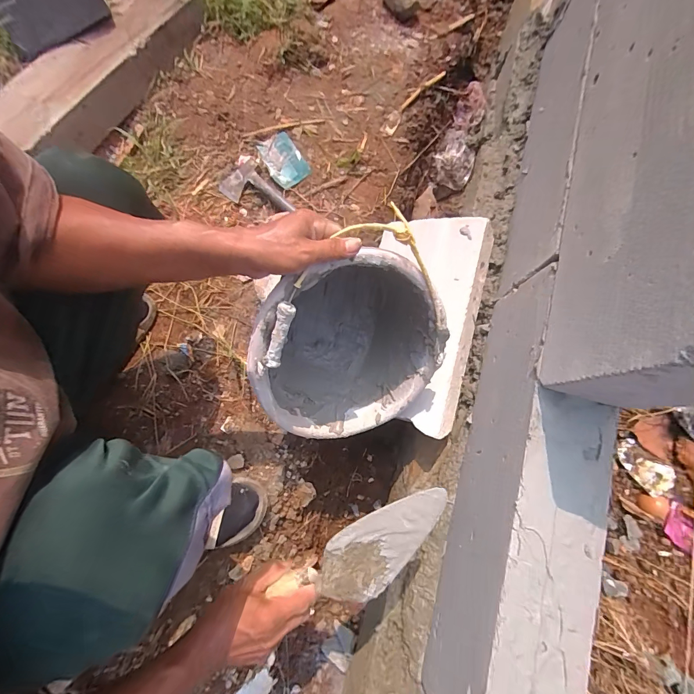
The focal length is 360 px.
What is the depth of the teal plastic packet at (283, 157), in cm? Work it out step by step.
Edge pixels: (267, 139), (298, 183)
Actual size ≈ 11.5 cm
Apparent size = √((298 - 267)² + (183 - 139)²) = 54 px
Depth = focal length × actual size / apparent size = 360 × 11.5 / 54 = 76.7 cm
